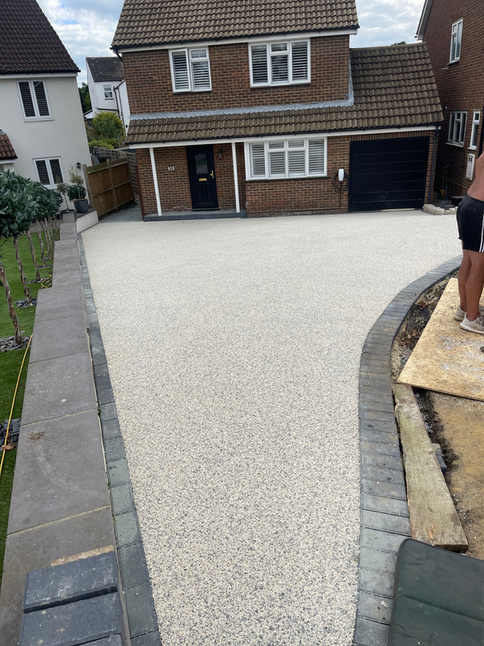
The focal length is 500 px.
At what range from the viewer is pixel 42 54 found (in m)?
20.4

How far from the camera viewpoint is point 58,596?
2.15 meters

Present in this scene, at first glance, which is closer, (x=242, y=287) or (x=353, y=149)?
(x=242, y=287)

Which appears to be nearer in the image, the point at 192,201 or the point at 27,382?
the point at 27,382

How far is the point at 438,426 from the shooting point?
456 cm

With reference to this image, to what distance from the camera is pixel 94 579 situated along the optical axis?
2.24 metres

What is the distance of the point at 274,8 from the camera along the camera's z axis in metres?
15.9

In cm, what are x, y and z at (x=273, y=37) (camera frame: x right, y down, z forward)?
(96, -882, 1532)

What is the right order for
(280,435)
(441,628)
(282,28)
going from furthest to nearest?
(282,28) > (280,435) > (441,628)

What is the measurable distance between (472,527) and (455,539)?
0.26 meters

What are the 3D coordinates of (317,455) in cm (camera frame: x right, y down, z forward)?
(63, 110, 413)

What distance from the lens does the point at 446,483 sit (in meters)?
3.76

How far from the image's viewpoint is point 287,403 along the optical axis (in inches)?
195

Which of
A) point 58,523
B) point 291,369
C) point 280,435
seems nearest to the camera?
point 58,523

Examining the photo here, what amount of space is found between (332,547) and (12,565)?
1929 millimetres

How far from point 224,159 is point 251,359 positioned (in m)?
12.2

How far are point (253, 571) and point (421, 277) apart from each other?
6.78m

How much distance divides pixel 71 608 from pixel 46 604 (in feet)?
0.40

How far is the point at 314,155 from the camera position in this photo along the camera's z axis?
15859 mm

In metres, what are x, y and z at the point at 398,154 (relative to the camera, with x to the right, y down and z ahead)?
(4.87, -5.24, 15.48)

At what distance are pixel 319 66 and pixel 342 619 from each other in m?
16.1

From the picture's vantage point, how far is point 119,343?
22.3ft

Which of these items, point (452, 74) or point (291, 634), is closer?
point (291, 634)
